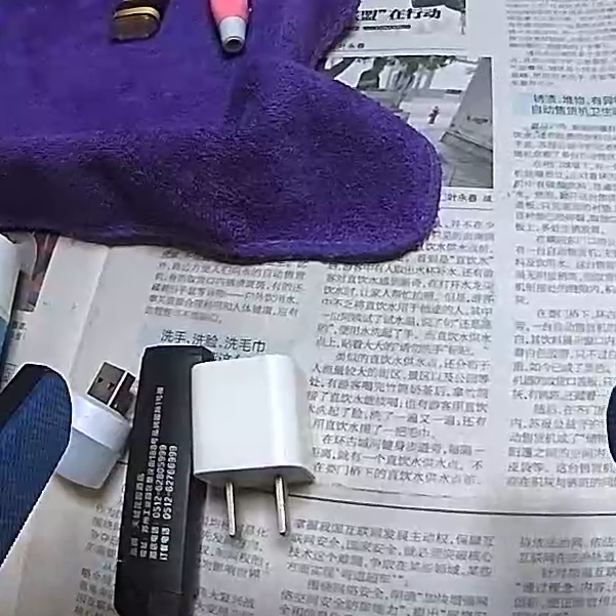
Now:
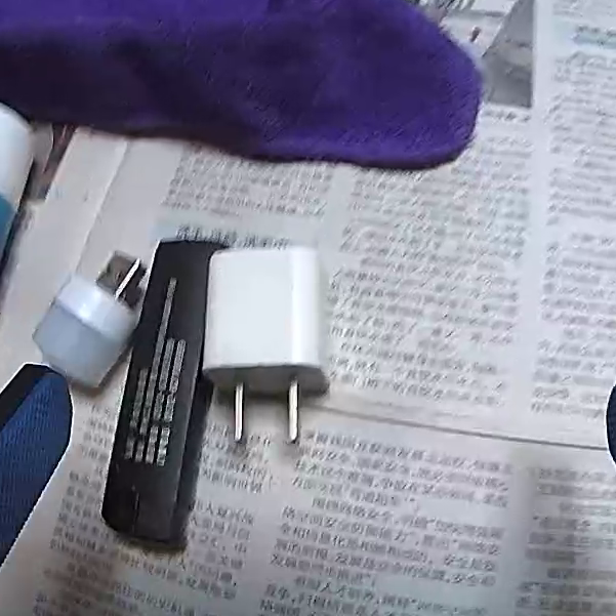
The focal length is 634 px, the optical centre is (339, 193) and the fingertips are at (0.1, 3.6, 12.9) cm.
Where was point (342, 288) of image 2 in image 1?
[320, 383]
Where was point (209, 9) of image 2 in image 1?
[174, 109]
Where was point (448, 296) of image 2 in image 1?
[421, 383]
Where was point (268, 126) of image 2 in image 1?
[237, 231]
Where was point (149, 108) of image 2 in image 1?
[123, 218]
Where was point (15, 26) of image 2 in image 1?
out of view
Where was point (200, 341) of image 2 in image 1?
[189, 445]
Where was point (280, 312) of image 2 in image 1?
[260, 417]
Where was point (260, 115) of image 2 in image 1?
[230, 220]
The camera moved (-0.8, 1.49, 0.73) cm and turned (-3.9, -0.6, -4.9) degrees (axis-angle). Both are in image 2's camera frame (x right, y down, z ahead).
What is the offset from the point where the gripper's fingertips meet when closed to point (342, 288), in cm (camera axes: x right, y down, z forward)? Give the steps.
Match in image 1: (320, 383)
Lens distortion: too large to triangulate
Depth ≈ 16.5 cm
Right of the camera = (x − centre x) × depth / focal length = (342 − 339) × 16.5 / 634 = 0.1 cm
Down from the camera = (y − centre y) × depth / focal length = (288 − 193) × 16.5 / 634 = 2.5 cm
From the fingertips = (right, down, depth) − fingertips = (0.1, 2.5, 16.5) − (0.1, 3.6, 12.9) = (0.0, -1.1, 3.6) cm
Is that point where the fingertips would close? no
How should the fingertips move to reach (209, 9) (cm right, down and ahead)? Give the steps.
Match in image 1: (174, 109)
Lens distortion: too large to triangulate
Depth ≈ 22.2 cm
Right of the camera ≈ -4.8 cm
Down from the camera ≈ -6.7 cm
From the fingertips = (right, down, depth) − fingertips = (-4.8, -6.7, 22.2) − (0.1, 3.6, 12.9) = (-4.9, -10.3, 9.3) cm
Is that point where the fingertips would close? no
